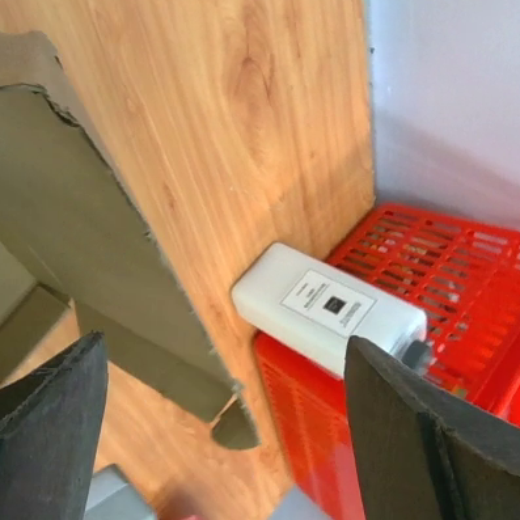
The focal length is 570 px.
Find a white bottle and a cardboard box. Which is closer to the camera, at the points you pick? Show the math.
White bottle: pixel (311, 305), depth ≈ 49.2 cm
Cardboard box: pixel (9, 214), depth ≈ 27.3 cm
Compare the depths: 27.3 < 49.2
Answer: cardboard box
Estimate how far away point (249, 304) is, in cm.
52.0
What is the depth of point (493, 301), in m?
0.538
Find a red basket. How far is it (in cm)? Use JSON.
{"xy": [499, 280], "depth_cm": 55.6}
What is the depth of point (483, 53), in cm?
49.6
